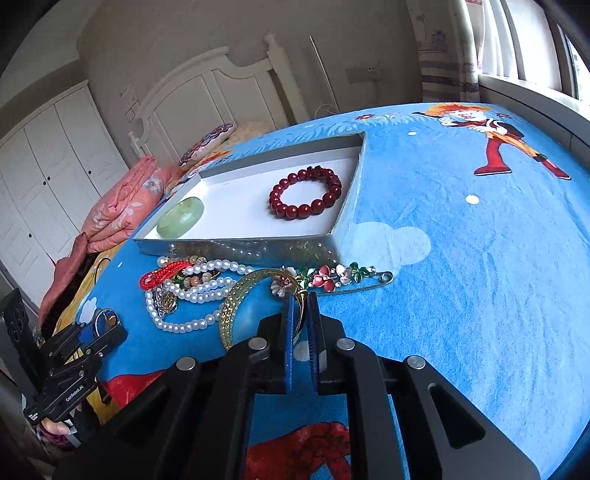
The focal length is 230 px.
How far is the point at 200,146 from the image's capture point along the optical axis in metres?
0.992

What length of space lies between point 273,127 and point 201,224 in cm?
110.7

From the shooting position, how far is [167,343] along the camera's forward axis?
14.9 centimetres

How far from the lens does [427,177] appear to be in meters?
0.182

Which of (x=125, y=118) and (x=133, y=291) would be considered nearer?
(x=133, y=291)

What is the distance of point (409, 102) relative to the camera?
0.873m

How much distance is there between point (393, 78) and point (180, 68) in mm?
1239

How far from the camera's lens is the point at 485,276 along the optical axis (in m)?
0.098

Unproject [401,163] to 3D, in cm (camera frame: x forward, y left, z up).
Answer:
(21.5, -11.1, 8.7)

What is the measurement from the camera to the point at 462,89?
0.399 meters

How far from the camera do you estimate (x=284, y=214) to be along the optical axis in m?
0.204

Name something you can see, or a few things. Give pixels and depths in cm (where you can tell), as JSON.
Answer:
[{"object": "flower pin brooch", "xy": [332, 276], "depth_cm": 13.6}, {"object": "blue cartoon blanket", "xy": [460, 277], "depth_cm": 10.6}, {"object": "green jade bangle", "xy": [180, 215]}, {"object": "red knotted cord", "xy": [162, 277]}, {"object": "red bead bracelet", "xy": [305, 197]}, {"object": "folded pink quilt", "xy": [118, 203], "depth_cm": 88.0}]

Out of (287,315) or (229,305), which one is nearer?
(287,315)

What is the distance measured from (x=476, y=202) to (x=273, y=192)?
0.195m

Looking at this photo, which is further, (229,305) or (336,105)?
(336,105)

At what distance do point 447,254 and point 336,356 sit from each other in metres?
0.101

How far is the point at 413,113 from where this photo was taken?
1.085ft

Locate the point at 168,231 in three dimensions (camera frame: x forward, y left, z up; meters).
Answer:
(0.261, 0.166, 0.016)
